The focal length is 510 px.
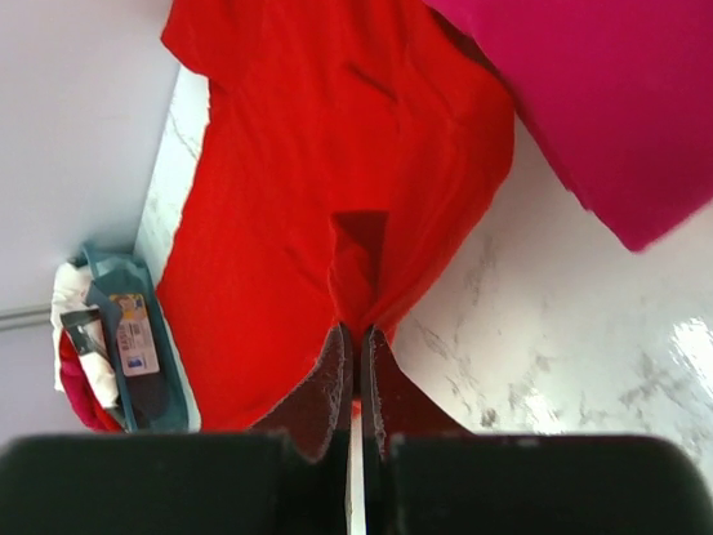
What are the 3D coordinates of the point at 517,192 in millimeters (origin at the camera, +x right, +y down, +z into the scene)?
(76, -35, 235)

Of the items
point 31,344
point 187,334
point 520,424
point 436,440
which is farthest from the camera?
point 31,344

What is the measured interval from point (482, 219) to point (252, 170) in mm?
265

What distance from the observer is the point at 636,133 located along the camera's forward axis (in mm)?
143

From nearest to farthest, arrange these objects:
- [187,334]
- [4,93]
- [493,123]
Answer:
1. [493,123]
2. [4,93]
3. [187,334]

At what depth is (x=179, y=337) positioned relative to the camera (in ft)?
2.298

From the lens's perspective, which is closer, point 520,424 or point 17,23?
point 520,424

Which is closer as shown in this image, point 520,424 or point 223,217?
point 520,424

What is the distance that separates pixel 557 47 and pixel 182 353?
0.649 m

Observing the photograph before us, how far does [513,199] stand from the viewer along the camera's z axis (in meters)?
0.237

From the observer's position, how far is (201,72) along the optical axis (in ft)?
1.599

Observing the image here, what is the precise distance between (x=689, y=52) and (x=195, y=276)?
1.855 ft

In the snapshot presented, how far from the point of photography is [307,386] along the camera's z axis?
0.098 metres

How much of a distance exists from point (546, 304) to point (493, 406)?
2.65 inches

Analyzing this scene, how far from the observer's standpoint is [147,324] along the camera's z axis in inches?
29.10

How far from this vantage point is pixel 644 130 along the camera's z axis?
0.463 feet

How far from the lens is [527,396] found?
0.802 ft

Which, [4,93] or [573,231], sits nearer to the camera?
[573,231]

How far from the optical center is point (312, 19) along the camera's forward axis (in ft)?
1.128

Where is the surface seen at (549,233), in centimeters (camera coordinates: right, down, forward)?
(8.7, -1.5, 22.4)

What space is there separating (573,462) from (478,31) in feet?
0.575

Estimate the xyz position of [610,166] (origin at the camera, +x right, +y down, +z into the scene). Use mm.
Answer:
(77, -30, 150)

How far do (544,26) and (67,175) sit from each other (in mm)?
668
